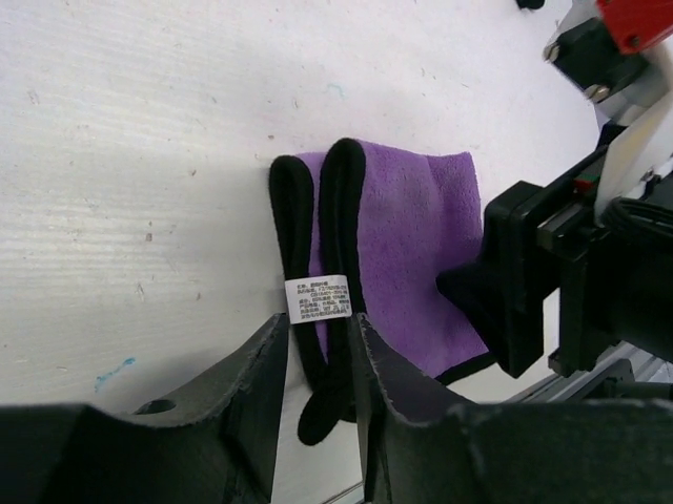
<question>If I drew a straight line from the spot at <148, 147> to the spot at <127, 334>, how long would it be, in cm? Just the number.</question>
<answer>7.6</answer>
<question>If I drew a straight line from the spot at <400, 399> to the spot at <379, 55>, how long would it be, in cm? Just the number.</question>
<answer>26.3</answer>
<question>If I drew a straight line from the spot at <466, 259> to the spot at <343, 482>, how long would it be, in cm? Just the number.</question>
<answer>15.3</answer>
<question>delta depth the spot at <343, 482> vs the spot at <127, 334>, in cm? Just the number.</question>
<answer>5.1</answer>
<question>which one is more distant the spot at <400, 399> or the spot at <148, 147></question>
<answer>spot at <148, 147></answer>
<question>What distance separates the spot at <379, 55> from the camera, in cm? Just the number.</question>
<answer>28.1</answer>
<question>Is the spot at <376, 190> or the spot at <466, 259> the nearer one?</question>
<answer>spot at <376, 190></answer>
